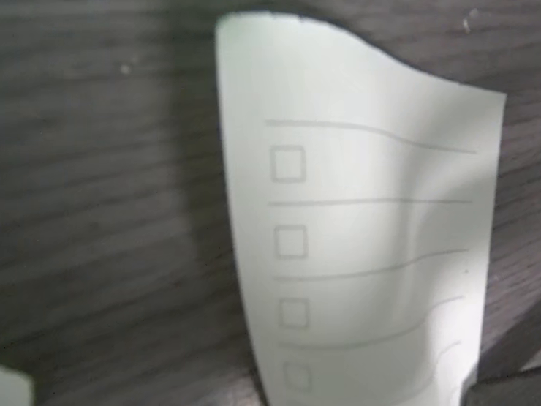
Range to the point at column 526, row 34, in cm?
About 9.8 centimeters from the camera.

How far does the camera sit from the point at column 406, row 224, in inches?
Maybe 3.5 inches.

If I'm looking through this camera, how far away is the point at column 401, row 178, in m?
Approximately 0.087 meters.

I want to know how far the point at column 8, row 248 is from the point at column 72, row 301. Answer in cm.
The distance is about 1.0 centimeters.

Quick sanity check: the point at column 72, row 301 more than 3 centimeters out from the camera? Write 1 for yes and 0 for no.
1

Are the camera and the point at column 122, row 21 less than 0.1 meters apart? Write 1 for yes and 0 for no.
1

